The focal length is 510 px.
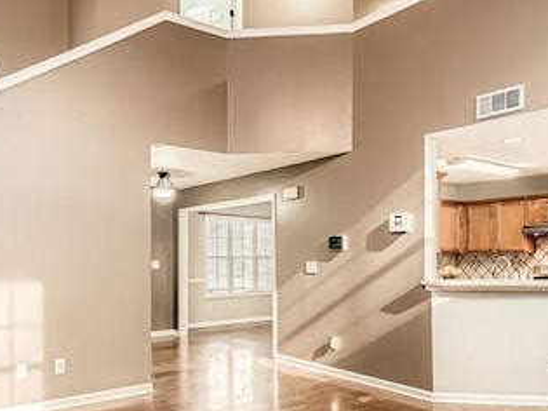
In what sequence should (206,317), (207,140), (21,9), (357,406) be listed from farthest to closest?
(206,317)
(21,9)
(207,140)
(357,406)

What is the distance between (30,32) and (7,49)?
407mm

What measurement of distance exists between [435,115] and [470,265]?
13.4ft

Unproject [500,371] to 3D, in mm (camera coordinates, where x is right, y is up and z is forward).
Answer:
(2002, -1475, 4378)

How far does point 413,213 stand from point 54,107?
3300mm

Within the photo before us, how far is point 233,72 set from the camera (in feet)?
18.2

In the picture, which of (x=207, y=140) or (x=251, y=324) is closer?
(x=207, y=140)

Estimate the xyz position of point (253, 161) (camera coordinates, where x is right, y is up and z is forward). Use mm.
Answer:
(-236, 486, 5963)

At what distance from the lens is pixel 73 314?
444 cm

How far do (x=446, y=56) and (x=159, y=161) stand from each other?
3206 mm

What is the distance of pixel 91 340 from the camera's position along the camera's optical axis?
4506mm

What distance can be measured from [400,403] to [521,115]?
103 inches

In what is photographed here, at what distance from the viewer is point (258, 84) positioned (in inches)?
218

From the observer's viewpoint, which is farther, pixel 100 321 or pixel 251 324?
pixel 251 324

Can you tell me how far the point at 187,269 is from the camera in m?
8.75

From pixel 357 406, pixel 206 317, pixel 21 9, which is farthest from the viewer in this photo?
pixel 206 317

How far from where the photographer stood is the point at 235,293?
9.72 m

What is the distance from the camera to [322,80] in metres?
5.54

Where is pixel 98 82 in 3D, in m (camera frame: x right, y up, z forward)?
(-1.57, 1.07, 4.75)

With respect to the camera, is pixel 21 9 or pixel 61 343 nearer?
pixel 61 343

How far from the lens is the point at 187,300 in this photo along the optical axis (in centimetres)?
869

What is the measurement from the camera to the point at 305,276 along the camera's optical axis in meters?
5.93

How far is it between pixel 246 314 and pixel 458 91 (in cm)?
652
